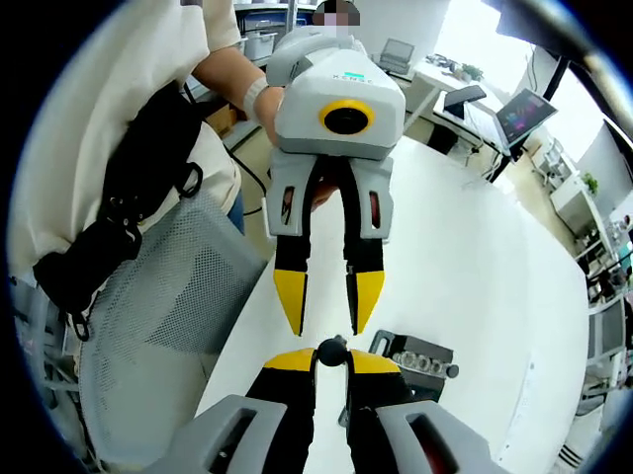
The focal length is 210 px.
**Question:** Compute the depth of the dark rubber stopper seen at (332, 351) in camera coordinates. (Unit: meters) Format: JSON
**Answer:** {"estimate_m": 0.118}

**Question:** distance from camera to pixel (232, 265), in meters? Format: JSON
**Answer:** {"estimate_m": 0.271}

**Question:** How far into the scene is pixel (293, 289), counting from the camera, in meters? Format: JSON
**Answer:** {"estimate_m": 0.135}

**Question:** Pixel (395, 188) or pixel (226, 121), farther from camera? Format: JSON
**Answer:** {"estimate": "pixel (226, 121)"}

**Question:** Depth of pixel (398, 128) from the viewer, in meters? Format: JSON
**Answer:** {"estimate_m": 0.095}

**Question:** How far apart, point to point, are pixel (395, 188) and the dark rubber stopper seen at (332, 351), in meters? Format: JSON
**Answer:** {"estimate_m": 0.360}

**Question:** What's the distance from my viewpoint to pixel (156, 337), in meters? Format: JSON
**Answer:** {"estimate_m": 0.198}

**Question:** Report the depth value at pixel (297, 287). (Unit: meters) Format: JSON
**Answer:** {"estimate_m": 0.135}

